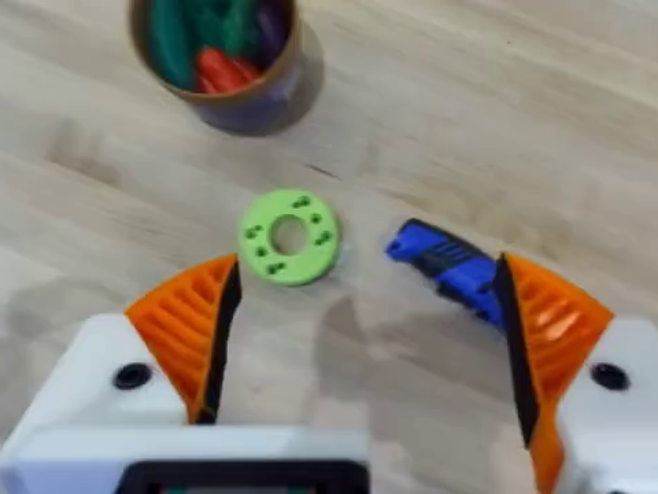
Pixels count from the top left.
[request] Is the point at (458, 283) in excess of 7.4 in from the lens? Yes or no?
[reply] yes
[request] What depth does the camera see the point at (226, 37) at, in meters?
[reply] 0.412 m
